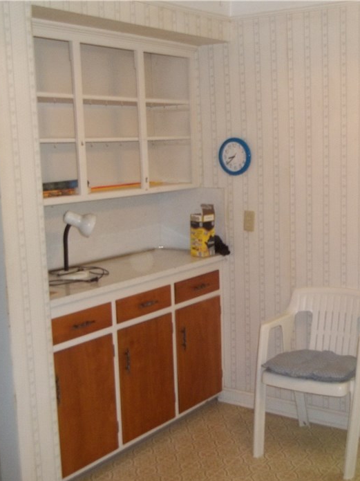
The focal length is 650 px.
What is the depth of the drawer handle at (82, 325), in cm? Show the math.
Edge pixels: (73, 328), (95, 321)
Real size ≈ 10.5 cm
Apparent size = sqrt((95 - 73)^2 + (328 - 321)^2) = 23 px
Depth = focal length * real size / apparent size = 650 * 10.5 / 23 = 296.7 cm
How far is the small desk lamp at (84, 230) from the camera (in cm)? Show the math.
Edge pixels: (80, 214), (71, 279)
Real size ≈ 33.0 cm
Apparent size = sqrt((80 - 71)^2 + (279 - 214)^2) = 66 px
Depth = focal length * real size / apparent size = 650 * 33.0 / 66 = 325.0 cm
